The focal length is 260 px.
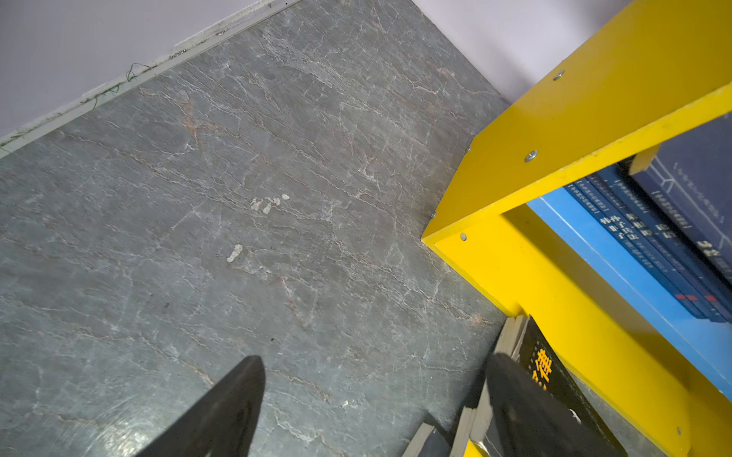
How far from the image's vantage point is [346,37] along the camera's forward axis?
361 mm

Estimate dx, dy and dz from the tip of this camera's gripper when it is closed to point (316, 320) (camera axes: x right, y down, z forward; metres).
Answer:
(-0.050, 0.034, 0.149)

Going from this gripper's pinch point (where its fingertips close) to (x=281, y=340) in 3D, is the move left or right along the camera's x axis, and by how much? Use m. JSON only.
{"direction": "left", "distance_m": 0.079}

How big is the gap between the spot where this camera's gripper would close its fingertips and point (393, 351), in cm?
18.3

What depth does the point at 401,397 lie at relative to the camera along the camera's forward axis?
25.1 cm

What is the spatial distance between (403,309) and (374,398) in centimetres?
8.3

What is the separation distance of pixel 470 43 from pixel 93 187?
1.799 ft

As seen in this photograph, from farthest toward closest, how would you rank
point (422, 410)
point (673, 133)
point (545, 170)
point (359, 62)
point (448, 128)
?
point (448, 128), point (359, 62), point (422, 410), point (545, 170), point (673, 133)

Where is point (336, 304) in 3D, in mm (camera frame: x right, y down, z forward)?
(-34, 73, 254)

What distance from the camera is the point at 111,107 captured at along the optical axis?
0.230 metres

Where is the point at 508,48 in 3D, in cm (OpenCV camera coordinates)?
(23.9, -28.6, 44.6)

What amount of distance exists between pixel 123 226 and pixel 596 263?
380 millimetres

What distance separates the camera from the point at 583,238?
0.641ft

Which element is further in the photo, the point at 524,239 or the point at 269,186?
the point at 524,239

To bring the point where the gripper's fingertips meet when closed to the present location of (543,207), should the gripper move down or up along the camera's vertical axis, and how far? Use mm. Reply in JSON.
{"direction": "up", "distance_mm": 63}

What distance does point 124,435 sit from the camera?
17.7 cm

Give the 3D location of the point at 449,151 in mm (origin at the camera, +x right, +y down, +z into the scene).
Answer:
(114, -100, 373)

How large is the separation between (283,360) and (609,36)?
1.273 ft

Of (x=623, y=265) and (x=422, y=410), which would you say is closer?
(x=623, y=265)

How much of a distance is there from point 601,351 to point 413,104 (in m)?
0.422

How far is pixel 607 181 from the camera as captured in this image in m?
0.177

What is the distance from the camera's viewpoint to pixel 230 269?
0.228 m

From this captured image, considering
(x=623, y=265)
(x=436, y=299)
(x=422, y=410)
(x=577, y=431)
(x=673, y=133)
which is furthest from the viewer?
(x=436, y=299)

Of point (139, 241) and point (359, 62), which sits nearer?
point (139, 241)

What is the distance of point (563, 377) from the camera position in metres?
0.306

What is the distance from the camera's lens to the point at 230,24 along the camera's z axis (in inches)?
11.73

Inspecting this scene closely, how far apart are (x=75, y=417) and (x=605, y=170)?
1.267ft
